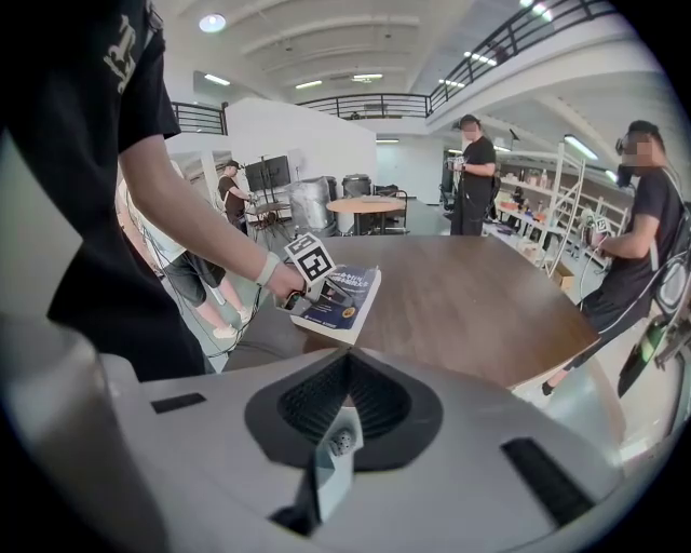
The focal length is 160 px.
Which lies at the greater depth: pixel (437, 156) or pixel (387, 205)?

pixel (437, 156)

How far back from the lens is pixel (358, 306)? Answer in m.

0.43

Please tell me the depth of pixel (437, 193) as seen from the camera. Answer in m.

5.51

